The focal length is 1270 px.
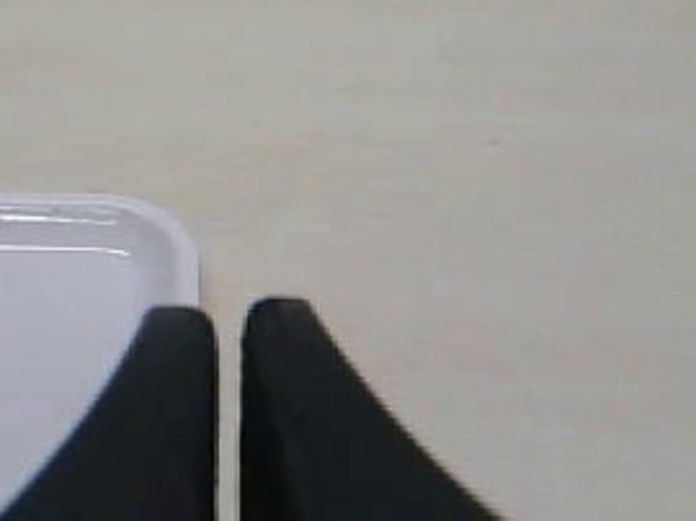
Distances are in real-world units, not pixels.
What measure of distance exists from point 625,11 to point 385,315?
223mm

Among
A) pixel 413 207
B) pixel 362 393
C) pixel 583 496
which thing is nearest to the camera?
pixel 362 393

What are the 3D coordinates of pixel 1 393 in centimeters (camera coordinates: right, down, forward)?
(-10.0, 3.9, 36.8)

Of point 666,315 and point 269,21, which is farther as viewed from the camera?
point 269,21

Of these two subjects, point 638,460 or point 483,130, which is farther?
point 483,130

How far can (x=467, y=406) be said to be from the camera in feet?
1.239

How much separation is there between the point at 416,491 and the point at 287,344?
2.5 centimetres

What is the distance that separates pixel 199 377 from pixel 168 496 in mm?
19

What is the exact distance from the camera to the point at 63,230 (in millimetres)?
409

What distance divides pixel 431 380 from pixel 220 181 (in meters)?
0.107

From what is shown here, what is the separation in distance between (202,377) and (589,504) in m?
0.274

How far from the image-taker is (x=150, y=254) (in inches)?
15.93

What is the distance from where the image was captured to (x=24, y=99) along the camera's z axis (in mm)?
467

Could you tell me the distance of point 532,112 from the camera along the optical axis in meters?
0.490

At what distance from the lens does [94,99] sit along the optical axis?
471 millimetres

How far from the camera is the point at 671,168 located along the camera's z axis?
1.548 feet

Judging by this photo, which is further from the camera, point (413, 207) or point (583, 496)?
point (413, 207)

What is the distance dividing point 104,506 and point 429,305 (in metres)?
0.328

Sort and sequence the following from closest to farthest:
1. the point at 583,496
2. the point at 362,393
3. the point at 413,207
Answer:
the point at 362,393 < the point at 583,496 < the point at 413,207

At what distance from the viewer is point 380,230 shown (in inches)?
16.95

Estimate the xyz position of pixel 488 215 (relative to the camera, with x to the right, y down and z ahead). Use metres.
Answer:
(0.047, -0.016, 0.442)

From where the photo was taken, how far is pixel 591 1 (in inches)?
21.98

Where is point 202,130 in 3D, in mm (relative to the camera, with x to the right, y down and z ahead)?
(-53, -47, 462)
